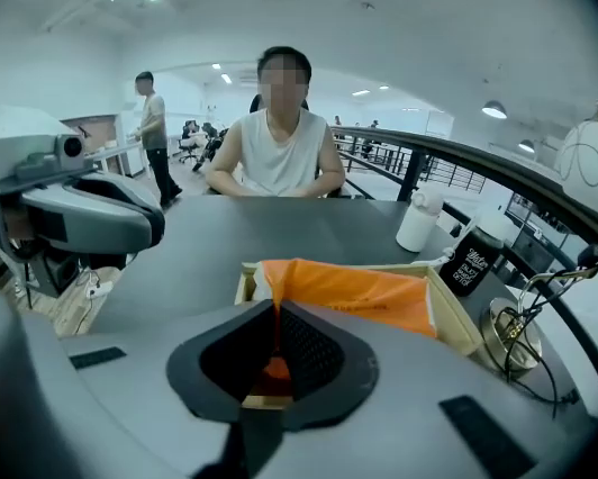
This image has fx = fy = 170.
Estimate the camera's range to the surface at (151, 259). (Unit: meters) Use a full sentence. The estimated depth of the surface at (151, 259) from the camera is 0.252 meters.
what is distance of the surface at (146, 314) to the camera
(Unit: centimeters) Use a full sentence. Seen from the camera, the surface at (146, 314) lies at a depth of 17.7 centimeters.
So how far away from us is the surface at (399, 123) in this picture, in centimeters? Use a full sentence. The camera is separated from the surface at (399, 123) by 376.1 centimeters.
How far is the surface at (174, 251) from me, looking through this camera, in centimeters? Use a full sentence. The surface at (174, 251) is at a depth of 27.9 centimeters.
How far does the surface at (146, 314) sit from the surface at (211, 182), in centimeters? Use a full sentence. The direct distance between the surface at (211, 182) and the surface at (146, 314) works out to 56.6 centimeters.
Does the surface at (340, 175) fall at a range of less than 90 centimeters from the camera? Yes.
